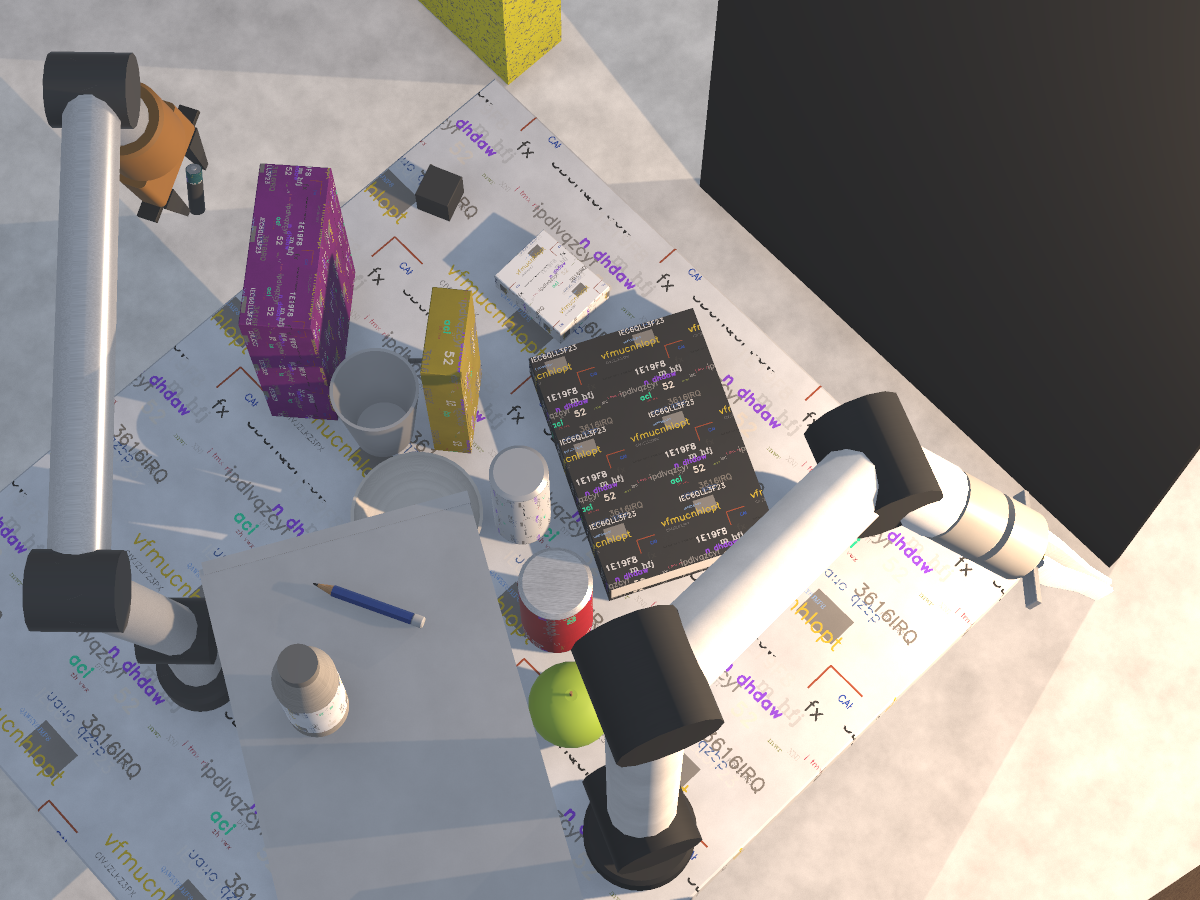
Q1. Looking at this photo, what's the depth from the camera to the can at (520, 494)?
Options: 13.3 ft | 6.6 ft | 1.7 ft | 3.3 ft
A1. 6.6 ft

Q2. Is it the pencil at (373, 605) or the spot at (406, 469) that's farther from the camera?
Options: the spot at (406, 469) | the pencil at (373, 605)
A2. the spot at (406, 469)

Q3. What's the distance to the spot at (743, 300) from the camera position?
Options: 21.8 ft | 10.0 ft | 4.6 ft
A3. 10.0 ft

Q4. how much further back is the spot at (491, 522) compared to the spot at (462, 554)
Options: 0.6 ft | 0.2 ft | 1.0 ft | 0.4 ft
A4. 1.0 ft

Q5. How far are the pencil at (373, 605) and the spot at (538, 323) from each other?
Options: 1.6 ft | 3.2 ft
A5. 1.6 ft

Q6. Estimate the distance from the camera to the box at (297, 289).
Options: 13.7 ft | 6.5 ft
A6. 6.5 ft

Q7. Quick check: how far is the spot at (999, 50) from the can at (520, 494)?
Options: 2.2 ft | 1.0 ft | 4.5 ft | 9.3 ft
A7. 2.2 ft

